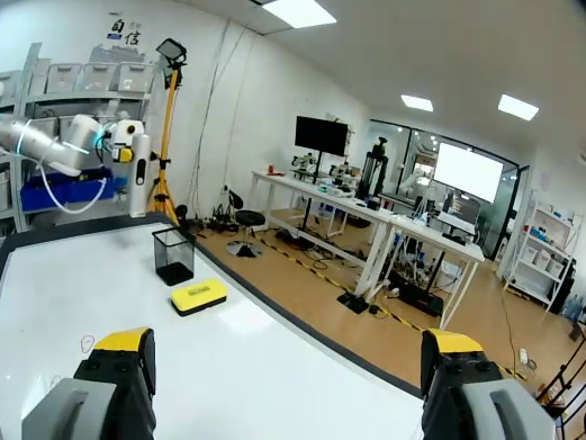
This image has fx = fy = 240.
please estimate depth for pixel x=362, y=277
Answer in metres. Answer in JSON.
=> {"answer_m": 1.88}
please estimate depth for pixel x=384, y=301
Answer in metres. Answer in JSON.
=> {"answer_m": 1.94}
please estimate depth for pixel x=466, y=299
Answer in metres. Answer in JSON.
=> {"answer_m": 2.14}
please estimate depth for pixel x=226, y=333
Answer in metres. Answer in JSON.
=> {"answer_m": 0.36}
